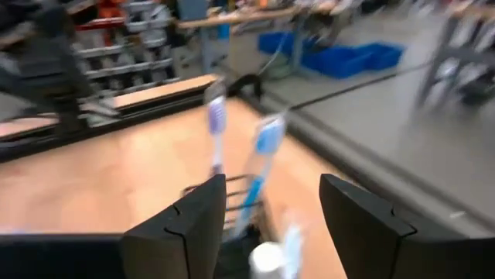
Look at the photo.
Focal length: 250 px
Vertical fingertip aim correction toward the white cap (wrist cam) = down
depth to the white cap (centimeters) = 18.7
